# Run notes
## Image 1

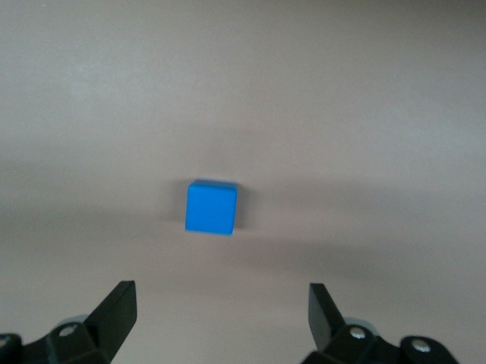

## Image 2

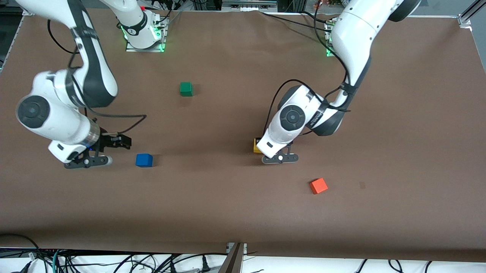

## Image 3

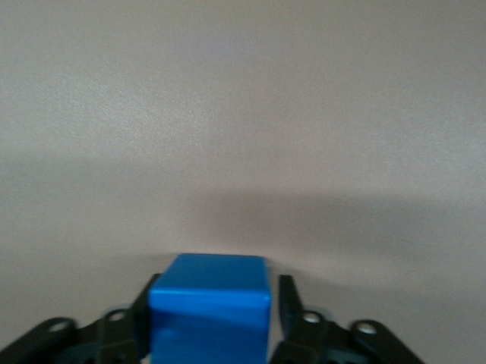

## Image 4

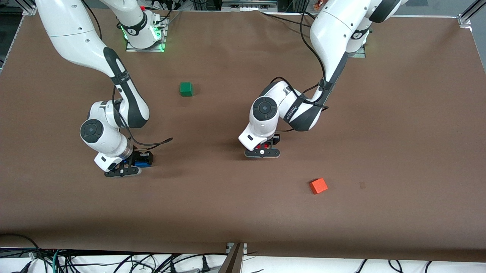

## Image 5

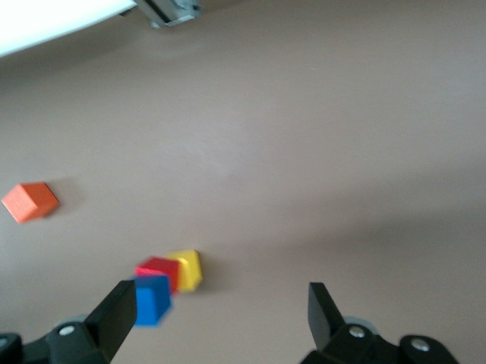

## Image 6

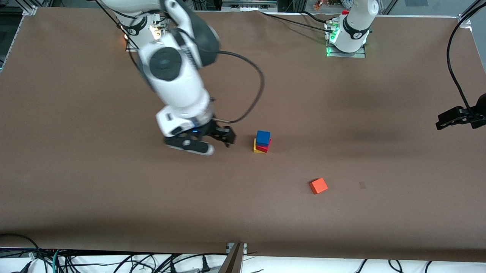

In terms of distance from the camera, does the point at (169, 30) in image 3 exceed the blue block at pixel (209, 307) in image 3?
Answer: yes
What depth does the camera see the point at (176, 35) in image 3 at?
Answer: 15.8 cm
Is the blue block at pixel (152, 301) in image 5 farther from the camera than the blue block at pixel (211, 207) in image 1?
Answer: yes
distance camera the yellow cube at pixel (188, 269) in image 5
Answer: 45.4 cm
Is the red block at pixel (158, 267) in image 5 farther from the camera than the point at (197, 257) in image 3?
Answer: yes
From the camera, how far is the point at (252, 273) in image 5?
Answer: 48.5 cm
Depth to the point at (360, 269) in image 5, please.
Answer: 45.6 cm
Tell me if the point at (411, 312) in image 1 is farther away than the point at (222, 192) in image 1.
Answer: yes
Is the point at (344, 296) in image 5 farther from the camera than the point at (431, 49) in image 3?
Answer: yes
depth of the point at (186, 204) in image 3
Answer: 16.4 cm
